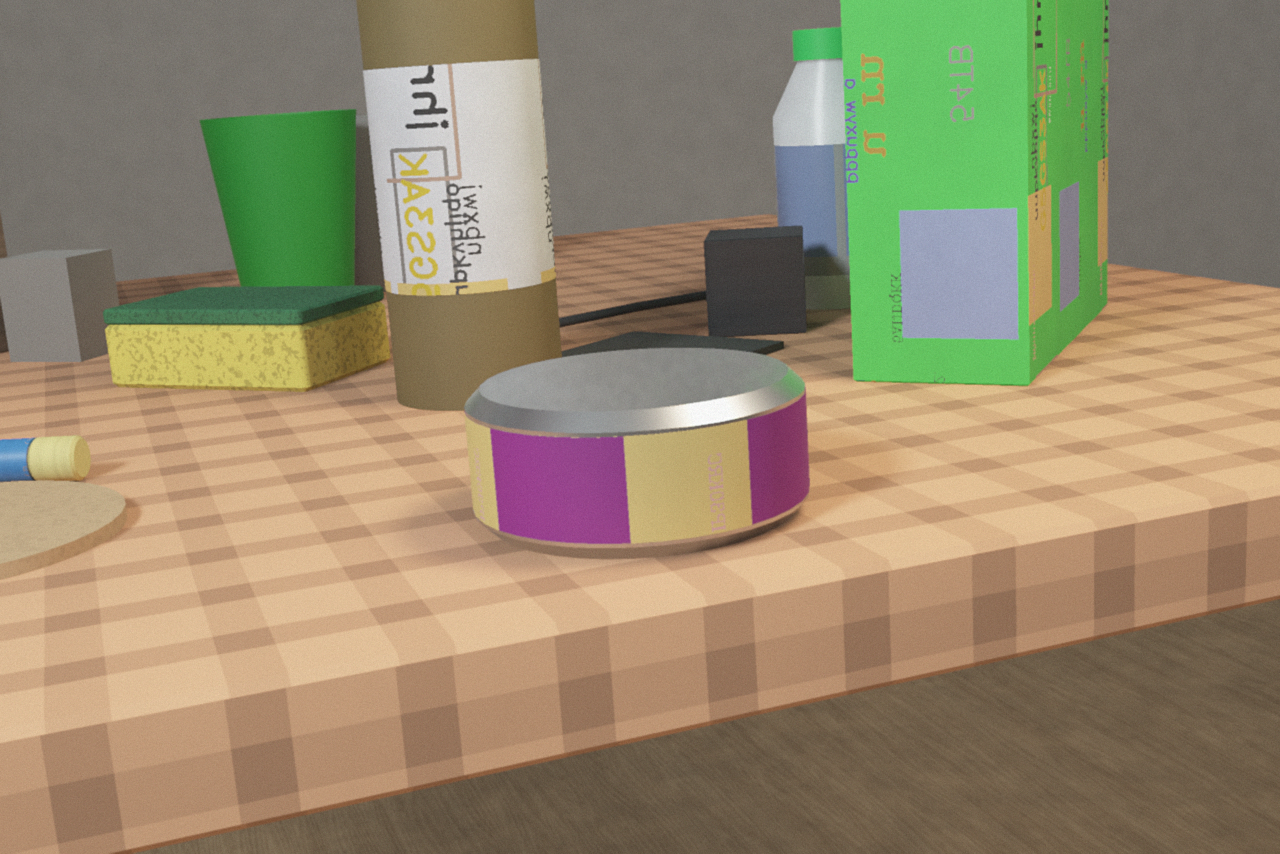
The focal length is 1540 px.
whether the can located at x=638, y=452 is farther from the viewer than the cube located at x=755, y=281 -> nope
whether the sponge located at x=248, y=338 is farther from the viewer than the block located at x=57, y=304 -> nope
whether pixel x=192, y=157 is farther from the viewer than pixel x=460, y=487 -> yep
whether pixel x=645, y=500 is farther from the viewer than pixel x=267, y=63 -> nope
whether pixel x=553, y=109 is farther from the viewer than pixel x=393, y=194 -> yep
How far away from the viewer does pixel x=427, y=27 sit? -> 0.497 m
